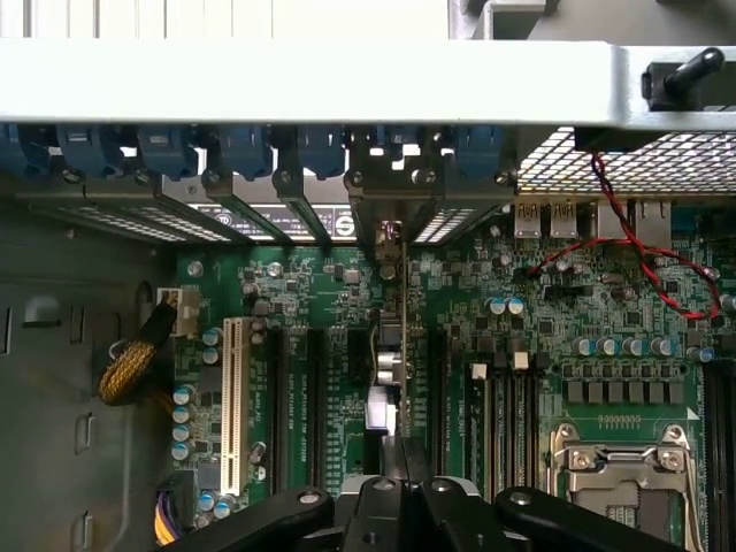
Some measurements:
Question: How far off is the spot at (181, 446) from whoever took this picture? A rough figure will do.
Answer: 23 cm

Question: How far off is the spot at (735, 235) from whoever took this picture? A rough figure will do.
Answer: 22 cm

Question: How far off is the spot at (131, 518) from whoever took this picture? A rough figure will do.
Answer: 21 cm

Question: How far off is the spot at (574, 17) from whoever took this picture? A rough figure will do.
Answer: 25 cm

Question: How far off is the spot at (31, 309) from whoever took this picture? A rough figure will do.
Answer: 15 cm

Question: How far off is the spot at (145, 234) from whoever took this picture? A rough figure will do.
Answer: 20 cm

